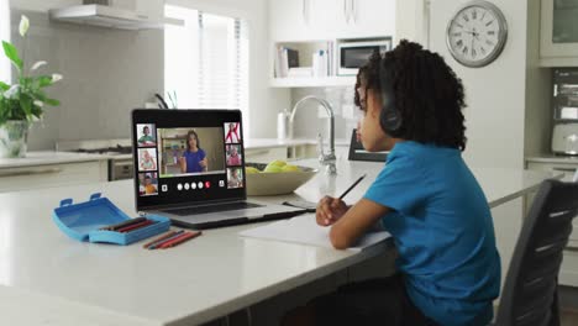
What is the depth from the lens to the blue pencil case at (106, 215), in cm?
155.4
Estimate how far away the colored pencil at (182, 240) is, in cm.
145.9
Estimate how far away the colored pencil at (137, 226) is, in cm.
149.3
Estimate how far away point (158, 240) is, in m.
1.471
